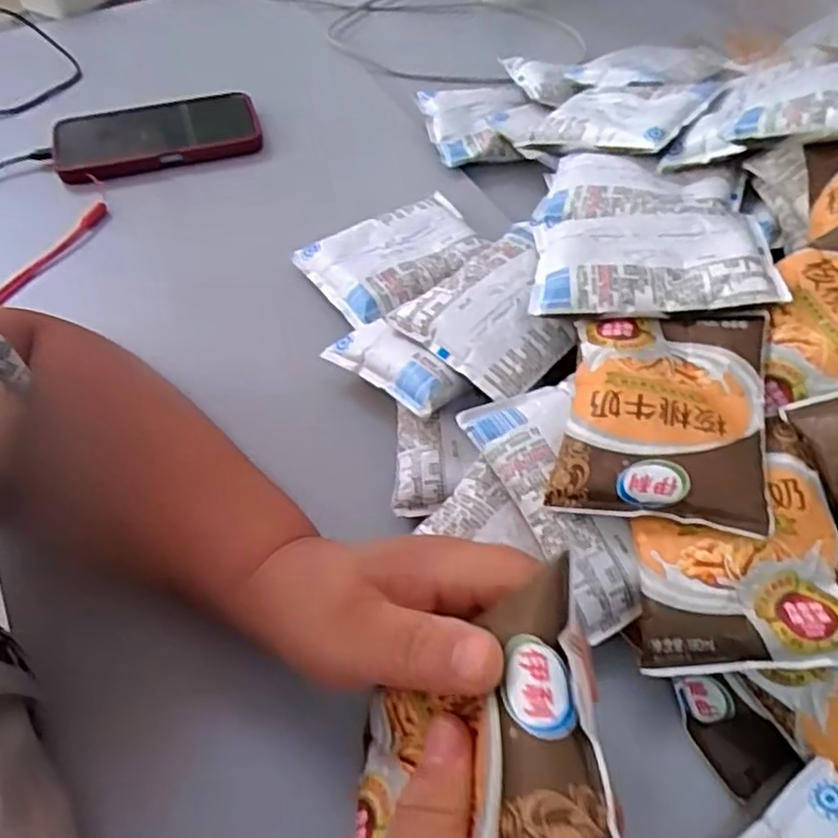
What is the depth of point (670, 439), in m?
0.341
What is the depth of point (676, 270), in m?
0.397
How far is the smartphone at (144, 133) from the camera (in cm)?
61.7
